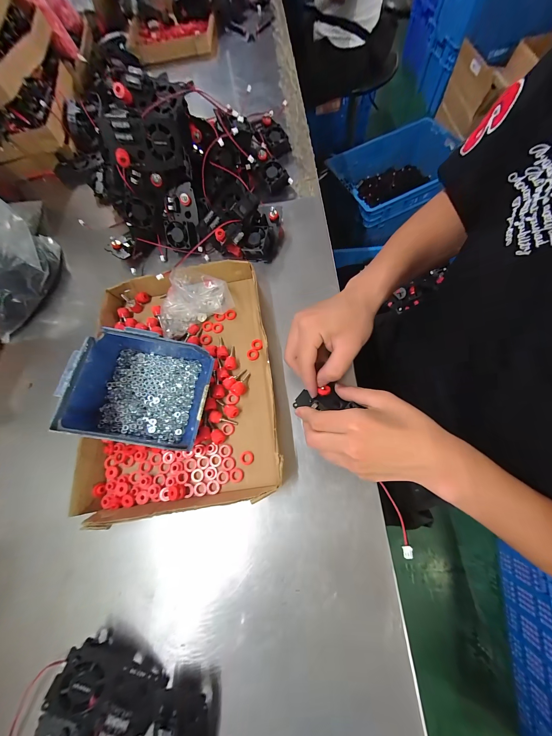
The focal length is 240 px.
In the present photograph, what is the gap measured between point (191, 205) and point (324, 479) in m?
0.451

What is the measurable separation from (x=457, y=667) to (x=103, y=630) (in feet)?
3.711

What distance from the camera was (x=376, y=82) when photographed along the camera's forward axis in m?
1.003

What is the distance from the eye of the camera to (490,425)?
23.7 cm

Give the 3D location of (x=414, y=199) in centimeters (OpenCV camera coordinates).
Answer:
(59.4, -72.2, 105.1)

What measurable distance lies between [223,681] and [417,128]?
69.03 inches

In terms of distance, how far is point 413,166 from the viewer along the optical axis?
1213mm

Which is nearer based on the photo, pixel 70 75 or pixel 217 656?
pixel 217 656

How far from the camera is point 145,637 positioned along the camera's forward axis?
251 millimetres

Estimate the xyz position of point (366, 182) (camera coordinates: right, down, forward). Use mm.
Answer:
(469, -958, 1263)

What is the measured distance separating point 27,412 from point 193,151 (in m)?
0.519

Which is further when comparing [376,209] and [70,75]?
[376,209]

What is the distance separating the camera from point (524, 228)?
0.204 metres

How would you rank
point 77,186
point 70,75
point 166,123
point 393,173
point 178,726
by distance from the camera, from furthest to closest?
1. point 393,173
2. point 70,75
3. point 77,186
4. point 166,123
5. point 178,726

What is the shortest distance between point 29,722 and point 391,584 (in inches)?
14.14

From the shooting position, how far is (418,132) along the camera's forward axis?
3.582 ft

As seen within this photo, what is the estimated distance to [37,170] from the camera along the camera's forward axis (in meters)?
0.523

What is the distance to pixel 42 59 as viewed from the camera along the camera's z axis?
0.577 meters

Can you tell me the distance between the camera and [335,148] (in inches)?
60.68

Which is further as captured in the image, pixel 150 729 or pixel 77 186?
pixel 77 186

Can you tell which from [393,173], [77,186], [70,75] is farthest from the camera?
[393,173]

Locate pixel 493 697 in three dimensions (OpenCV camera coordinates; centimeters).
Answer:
(65.7, 99.6, 74.0)

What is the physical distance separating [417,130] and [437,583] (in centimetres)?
182.7
